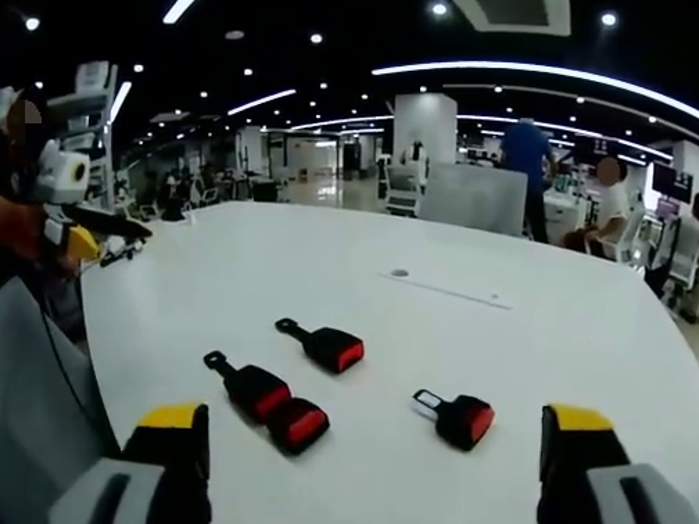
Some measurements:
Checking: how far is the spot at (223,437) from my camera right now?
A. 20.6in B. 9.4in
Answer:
B
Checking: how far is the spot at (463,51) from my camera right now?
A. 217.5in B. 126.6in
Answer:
B
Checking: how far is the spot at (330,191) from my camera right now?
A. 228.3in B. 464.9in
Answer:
A
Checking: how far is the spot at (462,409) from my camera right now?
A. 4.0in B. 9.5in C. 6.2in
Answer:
B
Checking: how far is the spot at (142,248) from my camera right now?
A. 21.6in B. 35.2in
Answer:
B
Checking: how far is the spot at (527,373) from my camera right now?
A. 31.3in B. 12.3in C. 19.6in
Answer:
B
